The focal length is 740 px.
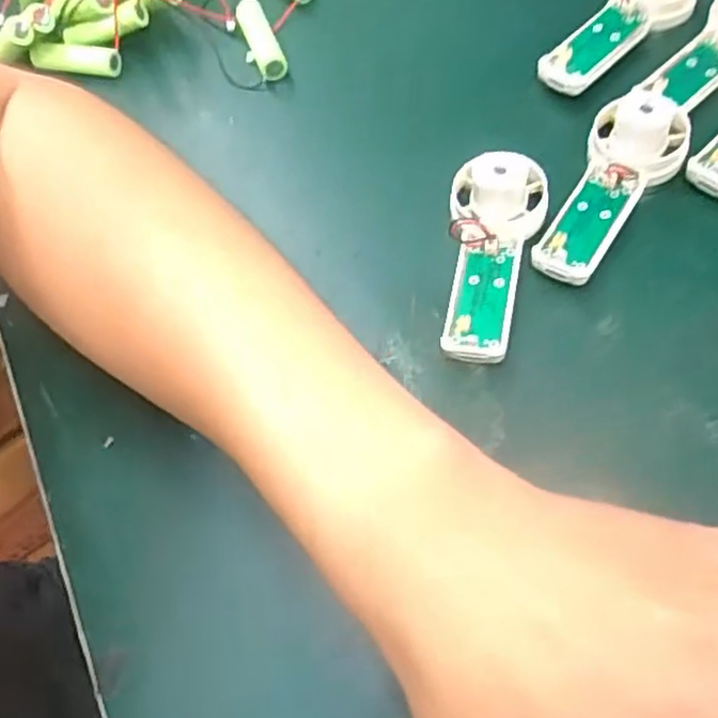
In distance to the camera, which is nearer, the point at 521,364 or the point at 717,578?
the point at 717,578

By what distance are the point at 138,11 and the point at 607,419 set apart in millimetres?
313

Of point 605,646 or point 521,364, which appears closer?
point 605,646

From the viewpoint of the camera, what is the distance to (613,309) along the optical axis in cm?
29.3

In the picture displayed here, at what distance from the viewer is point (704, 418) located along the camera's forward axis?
266mm

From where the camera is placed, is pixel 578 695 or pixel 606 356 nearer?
pixel 578 695

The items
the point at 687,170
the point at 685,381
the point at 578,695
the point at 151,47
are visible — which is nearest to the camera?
the point at 578,695

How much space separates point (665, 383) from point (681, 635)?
0.127m

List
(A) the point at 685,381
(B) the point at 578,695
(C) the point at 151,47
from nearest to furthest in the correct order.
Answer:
(B) the point at 578,695 < (A) the point at 685,381 < (C) the point at 151,47

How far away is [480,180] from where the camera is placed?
29.8 centimetres

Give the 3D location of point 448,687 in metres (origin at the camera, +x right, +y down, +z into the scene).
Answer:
(0.022, 0.082, 0.184)

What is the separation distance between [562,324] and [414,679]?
6.09 inches

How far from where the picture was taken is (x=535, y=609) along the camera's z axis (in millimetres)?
176

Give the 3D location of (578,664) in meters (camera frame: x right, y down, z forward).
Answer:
(0.050, 0.070, 0.170)

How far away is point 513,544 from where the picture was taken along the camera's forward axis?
18.6 centimetres

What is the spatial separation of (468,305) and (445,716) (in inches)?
6.12

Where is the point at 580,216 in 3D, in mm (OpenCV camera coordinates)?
(92, -59, 307)

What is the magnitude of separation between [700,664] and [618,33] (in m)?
0.287

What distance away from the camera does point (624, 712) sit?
164mm

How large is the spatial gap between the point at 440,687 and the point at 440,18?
361mm

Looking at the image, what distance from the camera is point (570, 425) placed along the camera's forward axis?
0.273m

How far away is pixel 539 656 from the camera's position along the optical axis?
17.3cm

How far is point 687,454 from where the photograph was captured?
0.852 ft
